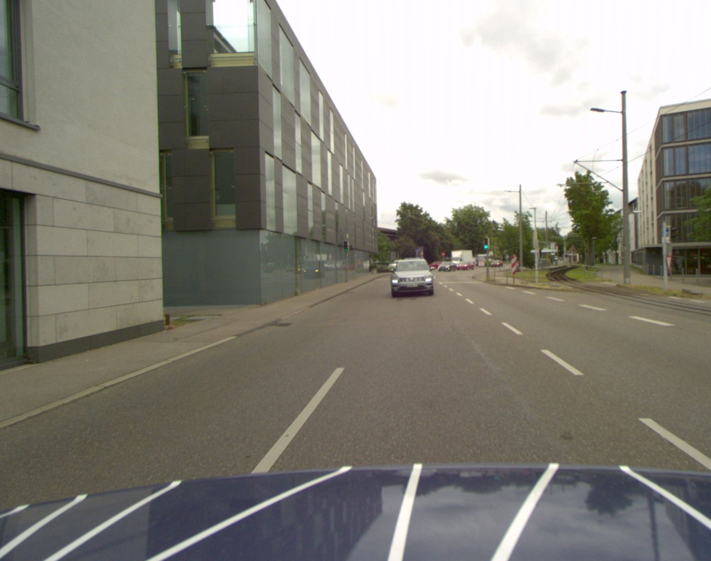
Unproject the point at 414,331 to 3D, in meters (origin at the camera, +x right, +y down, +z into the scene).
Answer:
(1.46, 1.20, 9.46)

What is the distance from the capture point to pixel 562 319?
10.0m

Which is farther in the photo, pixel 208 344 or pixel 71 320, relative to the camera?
pixel 208 344

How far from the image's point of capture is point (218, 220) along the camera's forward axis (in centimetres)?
1686

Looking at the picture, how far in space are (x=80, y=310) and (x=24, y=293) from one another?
0.99 metres

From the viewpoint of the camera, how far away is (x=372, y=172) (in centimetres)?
4948

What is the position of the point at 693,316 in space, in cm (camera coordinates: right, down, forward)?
(948, 101, 994)

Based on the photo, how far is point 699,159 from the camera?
1068 inches

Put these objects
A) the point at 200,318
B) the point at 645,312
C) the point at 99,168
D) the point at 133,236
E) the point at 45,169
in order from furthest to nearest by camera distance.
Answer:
the point at 200,318 > the point at 645,312 > the point at 133,236 > the point at 99,168 > the point at 45,169

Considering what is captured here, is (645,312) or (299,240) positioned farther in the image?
(299,240)

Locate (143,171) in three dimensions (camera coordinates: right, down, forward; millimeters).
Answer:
(-4691, -2509, 10002)

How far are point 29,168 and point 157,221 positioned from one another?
10.4 feet

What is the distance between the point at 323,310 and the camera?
15.5m

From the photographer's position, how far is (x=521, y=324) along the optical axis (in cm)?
962

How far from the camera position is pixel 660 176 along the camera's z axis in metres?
31.2

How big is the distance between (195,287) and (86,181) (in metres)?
9.00

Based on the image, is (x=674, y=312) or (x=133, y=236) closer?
(x=133, y=236)

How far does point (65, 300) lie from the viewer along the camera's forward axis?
805cm

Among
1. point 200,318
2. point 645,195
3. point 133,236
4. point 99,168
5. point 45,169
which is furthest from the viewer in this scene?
point 645,195

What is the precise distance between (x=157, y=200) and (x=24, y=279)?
354 cm

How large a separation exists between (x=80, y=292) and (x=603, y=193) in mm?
42432

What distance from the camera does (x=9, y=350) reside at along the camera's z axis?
763 cm

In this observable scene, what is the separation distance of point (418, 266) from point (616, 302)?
859cm
